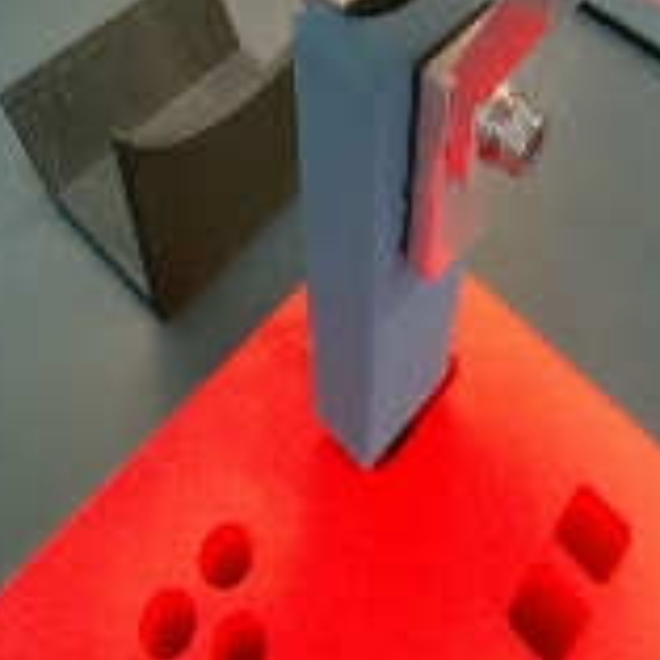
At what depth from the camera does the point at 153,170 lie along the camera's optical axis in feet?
0.79

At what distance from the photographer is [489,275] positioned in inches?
11.73

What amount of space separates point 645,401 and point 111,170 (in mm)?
253

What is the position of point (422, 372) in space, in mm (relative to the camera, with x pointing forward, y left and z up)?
(186, -26, -9)

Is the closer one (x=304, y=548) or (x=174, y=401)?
(x=304, y=548)

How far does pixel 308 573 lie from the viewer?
183mm

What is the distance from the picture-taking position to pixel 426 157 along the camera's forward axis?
0.12 m

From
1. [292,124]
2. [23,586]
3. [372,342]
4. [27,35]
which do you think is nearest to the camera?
[372,342]

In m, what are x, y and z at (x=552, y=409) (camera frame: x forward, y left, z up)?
(0.207, -0.071, -0.019)

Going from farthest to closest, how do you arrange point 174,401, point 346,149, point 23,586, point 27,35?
point 27,35, point 174,401, point 23,586, point 346,149

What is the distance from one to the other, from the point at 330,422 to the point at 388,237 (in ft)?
0.21

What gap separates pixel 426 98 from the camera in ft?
0.38

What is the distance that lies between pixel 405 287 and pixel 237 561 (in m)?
0.09

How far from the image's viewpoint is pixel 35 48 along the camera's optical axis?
370 millimetres

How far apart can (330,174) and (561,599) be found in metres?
0.12

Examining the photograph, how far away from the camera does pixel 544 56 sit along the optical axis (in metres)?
0.37

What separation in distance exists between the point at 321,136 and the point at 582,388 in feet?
0.41

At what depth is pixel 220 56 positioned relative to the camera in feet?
1.16

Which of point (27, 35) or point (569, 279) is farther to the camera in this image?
point (27, 35)

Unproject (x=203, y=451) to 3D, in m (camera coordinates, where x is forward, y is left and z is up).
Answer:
(0.200, 0.038, -0.028)

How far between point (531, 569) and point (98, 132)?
247 mm

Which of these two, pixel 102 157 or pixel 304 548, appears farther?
pixel 102 157

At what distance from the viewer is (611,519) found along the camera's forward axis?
7.62 inches
